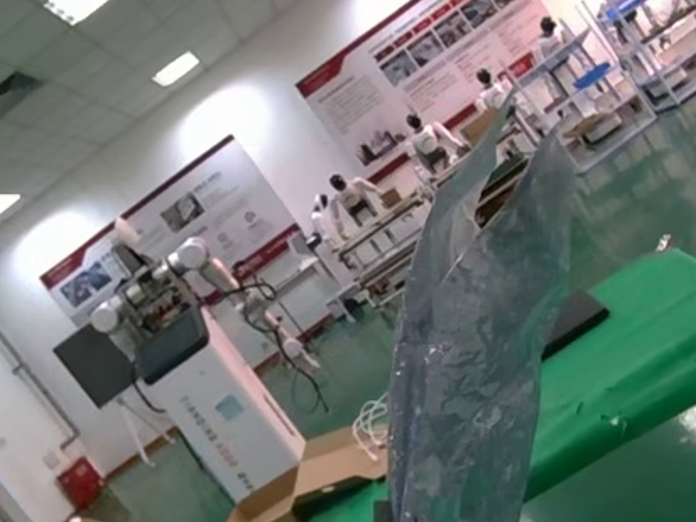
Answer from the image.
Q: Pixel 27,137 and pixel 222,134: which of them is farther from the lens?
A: Pixel 222,134
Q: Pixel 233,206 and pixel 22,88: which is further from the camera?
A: Pixel 233,206
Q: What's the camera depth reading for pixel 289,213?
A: 9.63 m
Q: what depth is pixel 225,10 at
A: 8.24 m
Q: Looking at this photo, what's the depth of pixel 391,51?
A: 9.29 m
